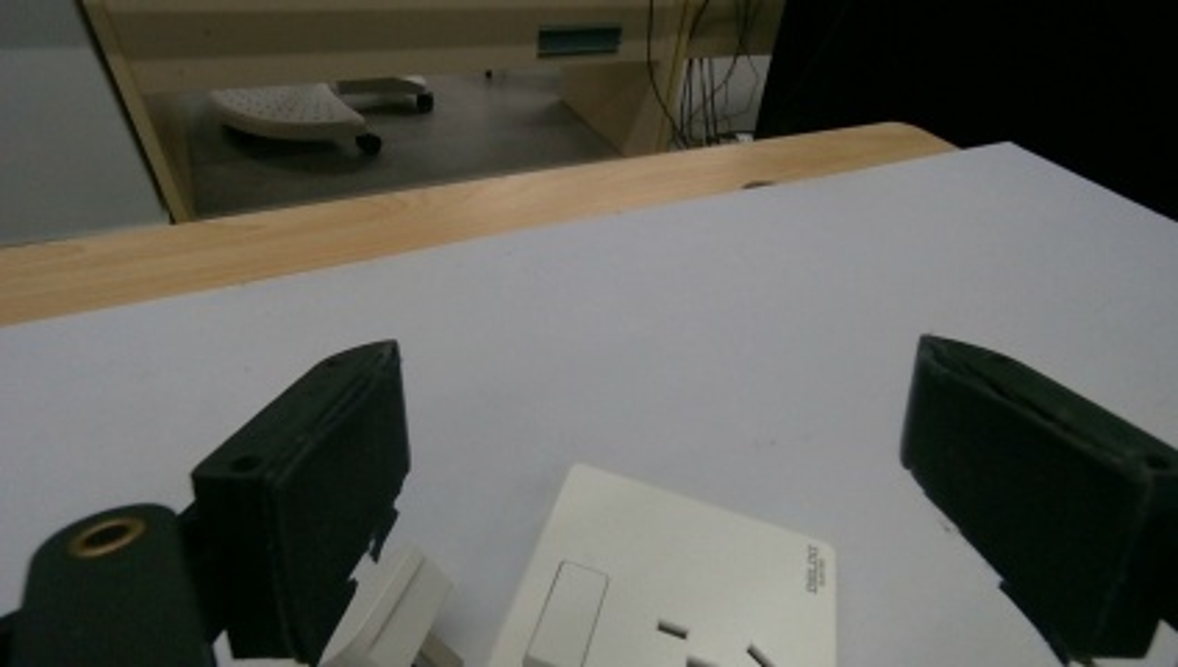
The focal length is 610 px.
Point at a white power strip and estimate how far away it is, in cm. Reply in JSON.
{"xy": [668, 582], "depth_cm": 16.6}
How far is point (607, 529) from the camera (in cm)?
17.6
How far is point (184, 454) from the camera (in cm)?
20.7
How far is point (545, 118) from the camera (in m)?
1.949
